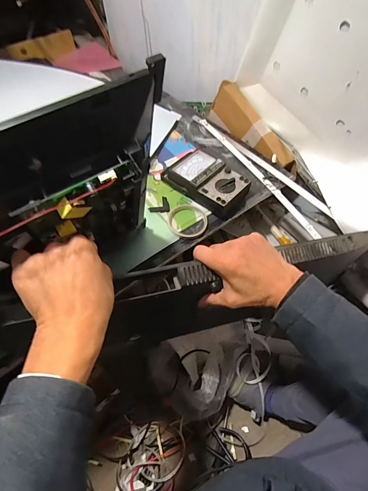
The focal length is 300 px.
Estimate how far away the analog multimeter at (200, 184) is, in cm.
71.0
